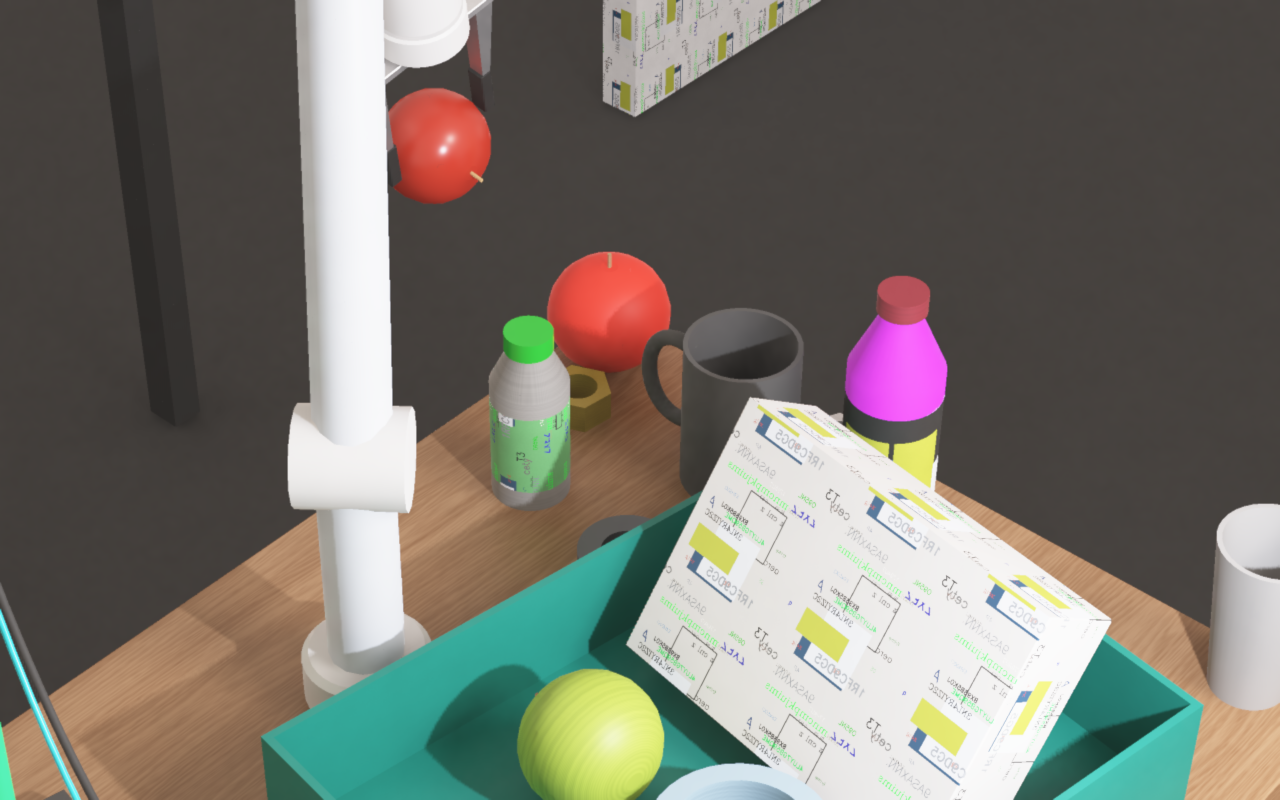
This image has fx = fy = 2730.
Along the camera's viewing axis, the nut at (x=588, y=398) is 1.73 meters out.
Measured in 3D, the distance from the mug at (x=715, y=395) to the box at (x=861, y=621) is 0.23 meters.
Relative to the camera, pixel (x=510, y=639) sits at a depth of 1.52 meters.
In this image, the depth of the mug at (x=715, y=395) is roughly 1.63 meters.
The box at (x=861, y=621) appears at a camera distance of 1.44 meters.
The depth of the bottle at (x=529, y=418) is 1.63 meters.
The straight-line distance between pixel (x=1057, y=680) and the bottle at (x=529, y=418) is 0.39 meters.
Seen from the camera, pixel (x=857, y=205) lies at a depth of 3.33 meters.
